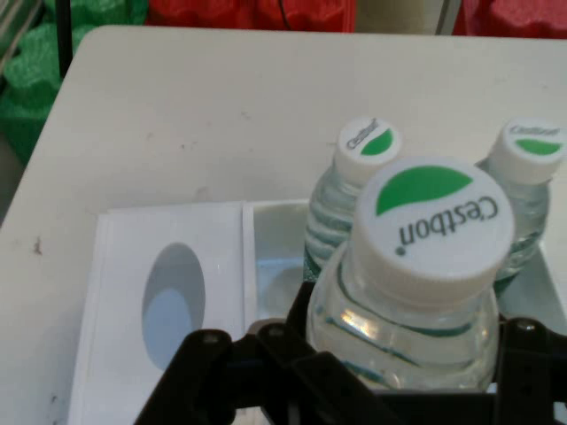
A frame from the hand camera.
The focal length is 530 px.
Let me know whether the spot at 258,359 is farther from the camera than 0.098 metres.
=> yep
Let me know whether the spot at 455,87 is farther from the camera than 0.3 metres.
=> yep
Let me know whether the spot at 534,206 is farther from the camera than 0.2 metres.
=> yep
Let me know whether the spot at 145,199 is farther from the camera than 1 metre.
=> nope
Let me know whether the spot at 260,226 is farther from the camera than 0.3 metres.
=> yep
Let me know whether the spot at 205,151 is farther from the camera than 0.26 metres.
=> yep
